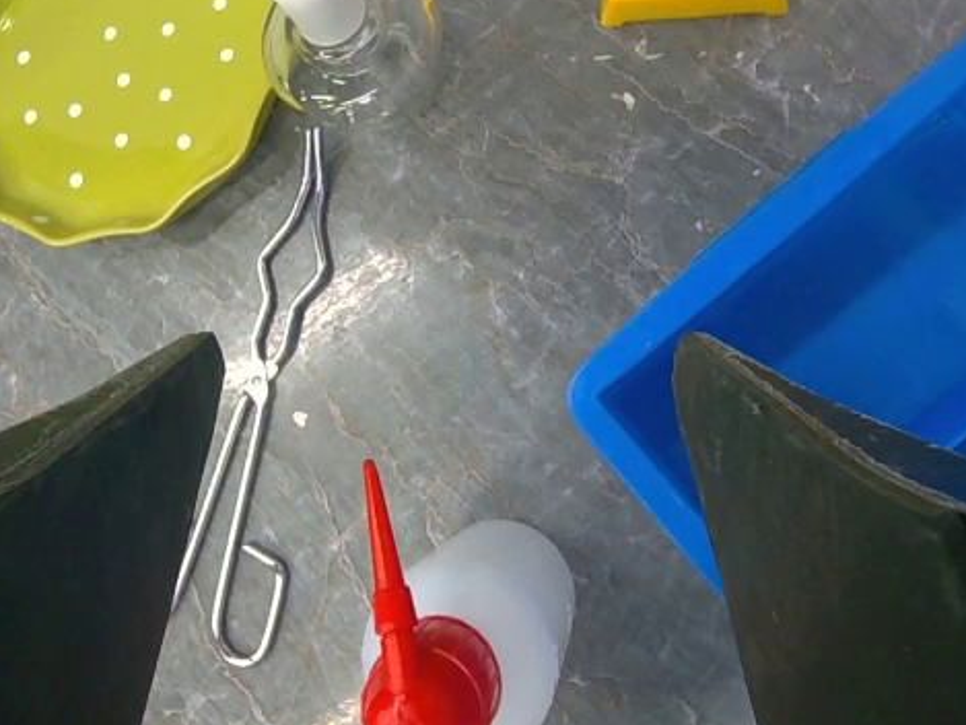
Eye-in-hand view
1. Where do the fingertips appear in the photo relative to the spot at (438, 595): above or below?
The fingertips appear above the spot at (438, 595) in the photo.
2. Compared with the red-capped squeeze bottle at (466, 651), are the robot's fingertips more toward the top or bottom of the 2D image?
The robot's fingertips are nearer the top of the 2D image than the red-capped squeeze bottle at (466, 651).
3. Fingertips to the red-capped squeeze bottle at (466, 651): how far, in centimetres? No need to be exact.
About 10 cm from the red-capped squeeze bottle at (466, 651).
